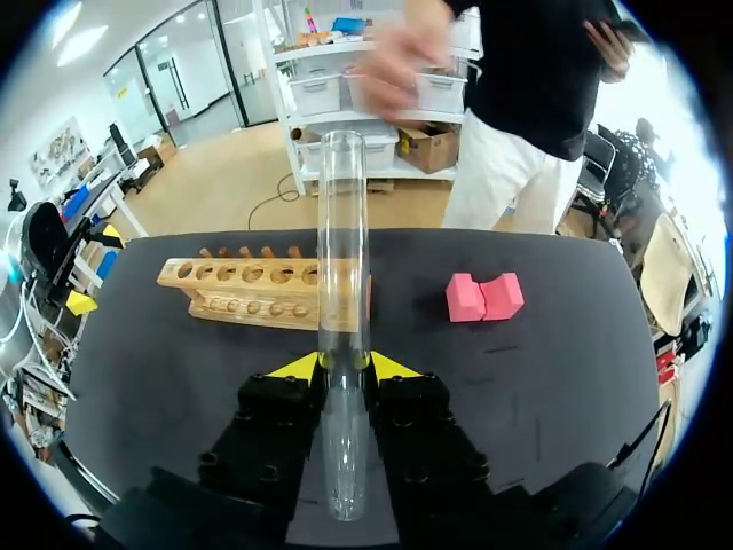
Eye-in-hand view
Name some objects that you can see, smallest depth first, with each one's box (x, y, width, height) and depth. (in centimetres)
- wooden test tube rack: [157, 257, 201, 74]; 19.9 cm
- pink block: [446, 273, 40, 49]; 22.7 cm
- pink block: [479, 273, 46, 48]; 22.8 cm
- white plastic bin: [417, 73, 50, 40]; 100.1 cm
- white plastic bin: [290, 71, 51, 45]; 104.3 cm
- cardboard box: [397, 124, 61, 50]; 126.4 cm
- white plastic bin: [297, 120, 102, 53]; 129.4 cm
- white storage shelf: [300, 157, 156, 24]; 146.6 cm

